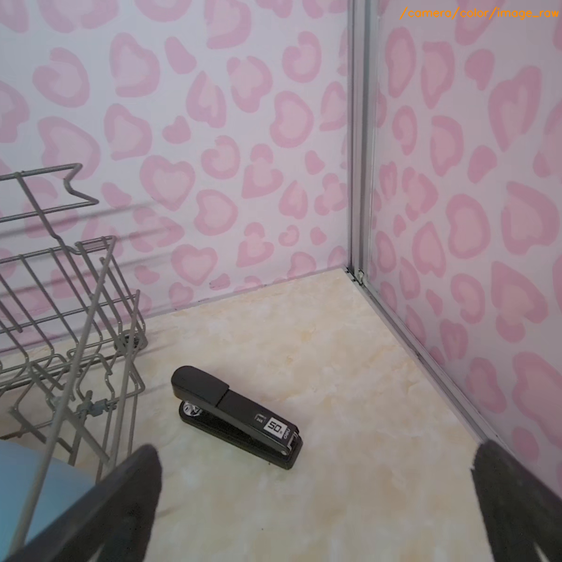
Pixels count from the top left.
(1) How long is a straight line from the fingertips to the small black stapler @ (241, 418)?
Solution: about 24.0 cm
